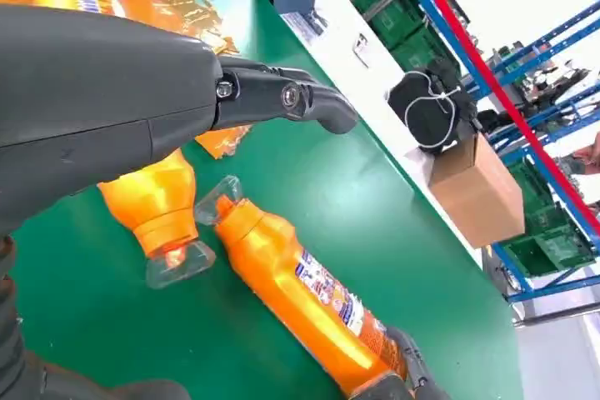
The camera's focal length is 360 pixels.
true width of the bottle at (324,316) (inches) ... 3
the bottle at (324,316) estimated length (inches) ... 10
estimated depth of the bottle at (324,316) (inches) ... 14
